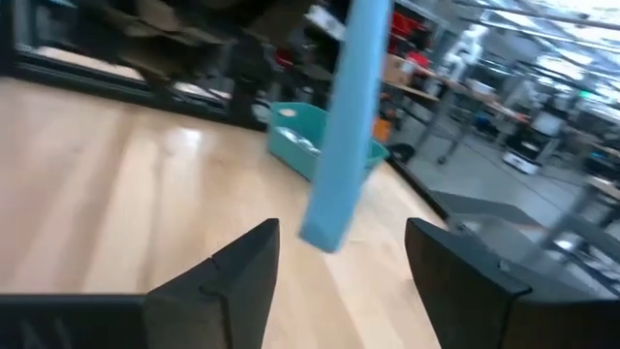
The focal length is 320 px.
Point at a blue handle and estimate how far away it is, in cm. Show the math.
Location: (350, 115)
Endpoints: (326, 119), (371, 128)
Span in pixels = √((371 - 326)² + (128 - 119)²) = 46 px
Physical span ≈ 1.4 cm
Depth = focal length × physical span / span in pixels = 320 × 1.4 / 46 = 9.7 cm
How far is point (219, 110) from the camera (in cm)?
60.3
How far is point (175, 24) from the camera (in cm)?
15.1
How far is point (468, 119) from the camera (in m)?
4.12
